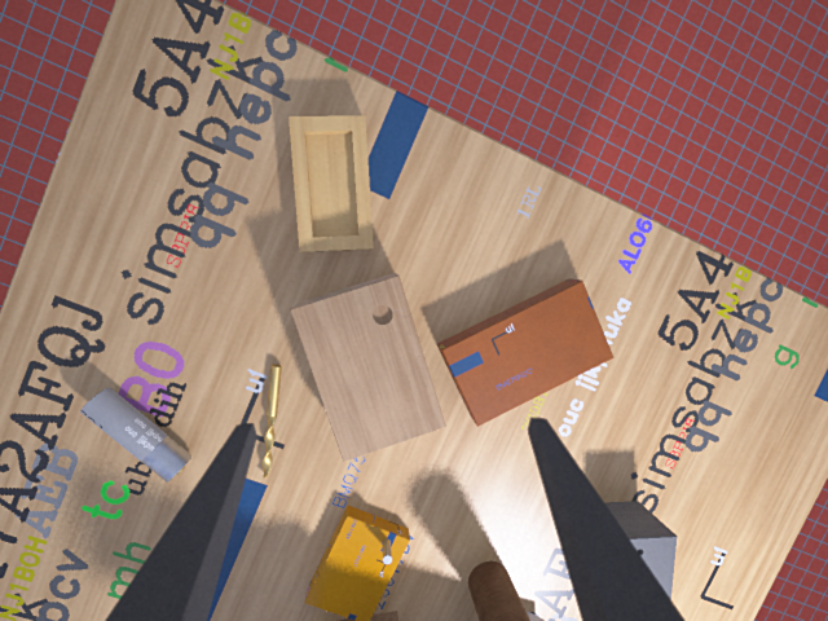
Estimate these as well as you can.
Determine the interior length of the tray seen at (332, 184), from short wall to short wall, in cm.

6.5

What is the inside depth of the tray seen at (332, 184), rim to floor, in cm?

0.8

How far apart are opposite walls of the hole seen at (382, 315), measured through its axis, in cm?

1.2

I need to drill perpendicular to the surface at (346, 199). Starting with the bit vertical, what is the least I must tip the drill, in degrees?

0

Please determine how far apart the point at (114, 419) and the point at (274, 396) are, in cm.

9.7

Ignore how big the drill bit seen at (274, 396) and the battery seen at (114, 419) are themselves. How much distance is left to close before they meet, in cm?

4.5

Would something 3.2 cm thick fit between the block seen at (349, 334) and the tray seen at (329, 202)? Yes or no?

No

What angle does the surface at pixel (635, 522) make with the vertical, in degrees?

0

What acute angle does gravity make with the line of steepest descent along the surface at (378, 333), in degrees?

90

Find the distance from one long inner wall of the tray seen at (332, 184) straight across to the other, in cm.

2.9

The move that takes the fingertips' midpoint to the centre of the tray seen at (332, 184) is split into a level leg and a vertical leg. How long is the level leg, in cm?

10.2

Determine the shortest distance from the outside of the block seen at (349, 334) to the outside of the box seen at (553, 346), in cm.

1.3

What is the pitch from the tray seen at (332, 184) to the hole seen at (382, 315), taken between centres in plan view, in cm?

8.6

